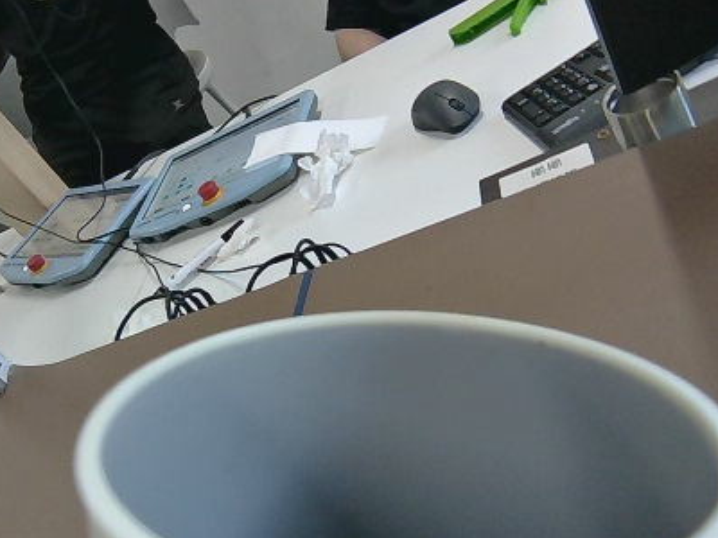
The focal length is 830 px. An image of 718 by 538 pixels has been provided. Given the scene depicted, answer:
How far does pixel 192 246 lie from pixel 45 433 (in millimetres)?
424

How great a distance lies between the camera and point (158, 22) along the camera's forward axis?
1.89 metres

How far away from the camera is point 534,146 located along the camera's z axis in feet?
2.93

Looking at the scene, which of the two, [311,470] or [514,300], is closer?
[311,470]

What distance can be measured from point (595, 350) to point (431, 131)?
947mm

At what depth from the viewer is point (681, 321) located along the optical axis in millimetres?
486

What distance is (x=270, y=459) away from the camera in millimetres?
113

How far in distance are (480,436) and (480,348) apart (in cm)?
1.4

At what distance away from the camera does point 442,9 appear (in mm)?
1433

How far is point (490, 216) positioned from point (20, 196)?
112.2 cm

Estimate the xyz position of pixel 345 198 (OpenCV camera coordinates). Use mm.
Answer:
(-17, -87, 1018)

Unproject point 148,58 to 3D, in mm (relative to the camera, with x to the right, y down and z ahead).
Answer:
(-452, -452, 1768)

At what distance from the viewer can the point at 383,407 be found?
0.12 m

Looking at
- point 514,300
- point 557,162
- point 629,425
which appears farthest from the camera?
point 557,162

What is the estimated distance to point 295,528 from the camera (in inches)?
4.60

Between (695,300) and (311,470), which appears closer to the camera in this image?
(311,470)

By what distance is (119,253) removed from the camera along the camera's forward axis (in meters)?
1.26

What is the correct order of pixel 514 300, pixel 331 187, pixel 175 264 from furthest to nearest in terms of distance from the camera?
pixel 175 264 > pixel 331 187 > pixel 514 300

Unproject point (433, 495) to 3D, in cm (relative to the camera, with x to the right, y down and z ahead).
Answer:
(1.1, 3.3, 12.1)

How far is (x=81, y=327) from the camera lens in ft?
3.76

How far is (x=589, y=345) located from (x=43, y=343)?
46.35 inches

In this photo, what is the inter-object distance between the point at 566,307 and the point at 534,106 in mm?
428

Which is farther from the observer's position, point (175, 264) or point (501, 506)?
point (175, 264)
